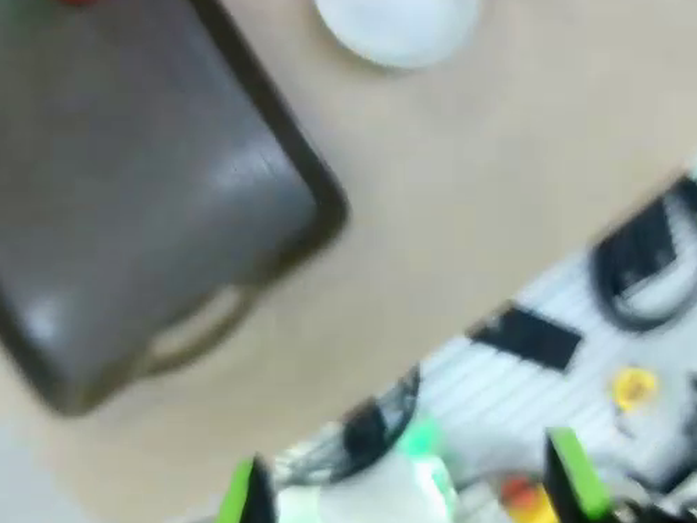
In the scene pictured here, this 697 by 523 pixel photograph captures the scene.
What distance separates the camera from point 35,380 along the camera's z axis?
0.346 m

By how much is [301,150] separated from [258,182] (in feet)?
0.126

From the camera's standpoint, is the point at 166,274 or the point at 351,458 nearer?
the point at 166,274

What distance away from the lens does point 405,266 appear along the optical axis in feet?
1.315

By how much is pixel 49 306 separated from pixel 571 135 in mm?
462

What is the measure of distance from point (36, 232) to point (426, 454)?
498mm

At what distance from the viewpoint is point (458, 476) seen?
2.031 ft

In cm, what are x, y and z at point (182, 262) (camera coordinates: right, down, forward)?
(-11.9, 0.1, 35.0)

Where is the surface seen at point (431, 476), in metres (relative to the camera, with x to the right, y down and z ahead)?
(0.099, 0.261, 0.569)

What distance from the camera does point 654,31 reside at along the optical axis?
428mm

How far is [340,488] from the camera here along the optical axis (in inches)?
20.29

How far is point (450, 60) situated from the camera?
38.1 cm

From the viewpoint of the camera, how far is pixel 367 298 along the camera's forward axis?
39.8 centimetres

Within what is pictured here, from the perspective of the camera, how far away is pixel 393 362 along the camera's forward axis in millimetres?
415

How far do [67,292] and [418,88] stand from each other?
31.0 cm

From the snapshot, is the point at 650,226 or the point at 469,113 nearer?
the point at 469,113

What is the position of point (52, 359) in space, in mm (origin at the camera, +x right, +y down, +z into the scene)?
(-235, 77, 347)

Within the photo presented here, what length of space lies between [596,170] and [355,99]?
242 millimetres

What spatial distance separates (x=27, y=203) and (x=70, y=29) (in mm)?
129

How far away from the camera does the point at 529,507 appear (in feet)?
1.955

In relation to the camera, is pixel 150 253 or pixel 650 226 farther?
pixel 650 226
